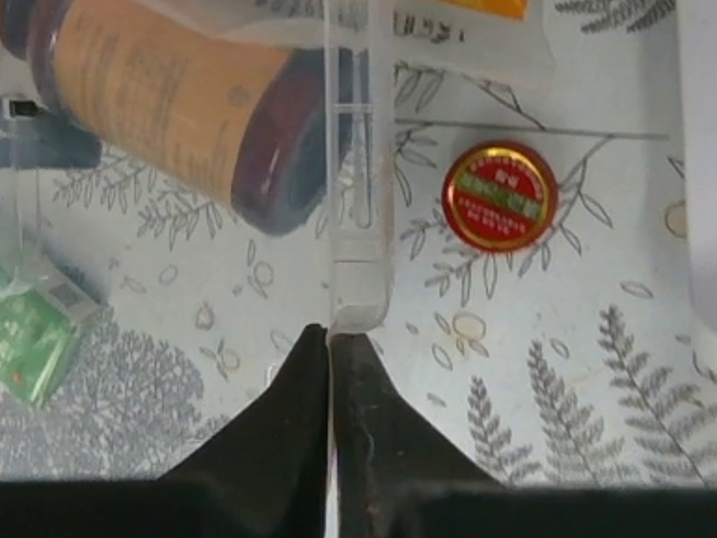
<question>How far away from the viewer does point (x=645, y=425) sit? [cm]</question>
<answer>19.1 centimetres</answer>
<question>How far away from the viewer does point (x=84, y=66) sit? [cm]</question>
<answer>16.7 centimetres</answer>
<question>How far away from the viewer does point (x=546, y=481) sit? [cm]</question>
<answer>20.3 centimetres</answer>
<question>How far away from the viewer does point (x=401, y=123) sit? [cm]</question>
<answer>19.1 centimetres</answer>
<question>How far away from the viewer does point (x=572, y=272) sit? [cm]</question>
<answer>18.8 centimetres</answer>
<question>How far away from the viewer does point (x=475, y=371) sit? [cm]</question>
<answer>20.2 centimetres</answer>
